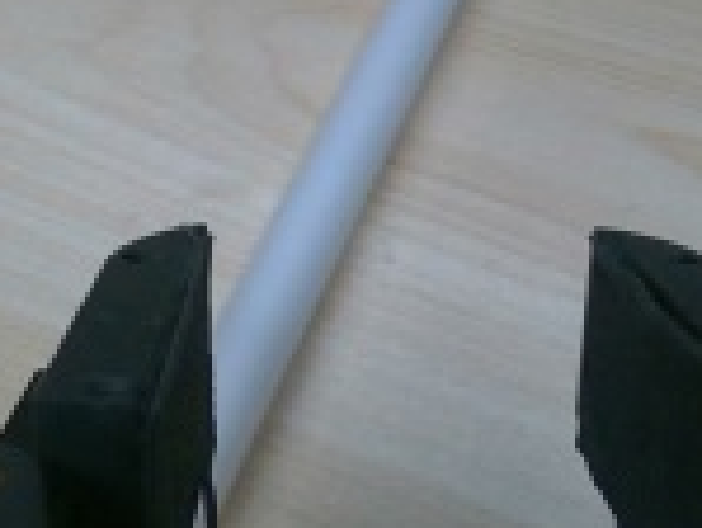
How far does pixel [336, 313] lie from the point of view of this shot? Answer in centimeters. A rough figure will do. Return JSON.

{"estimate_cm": 16}

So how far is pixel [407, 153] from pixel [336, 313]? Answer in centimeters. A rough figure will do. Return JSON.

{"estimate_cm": 3}

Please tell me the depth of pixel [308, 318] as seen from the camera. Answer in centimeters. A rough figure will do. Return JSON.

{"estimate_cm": 15}

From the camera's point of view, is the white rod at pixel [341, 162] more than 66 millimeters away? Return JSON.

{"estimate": true}

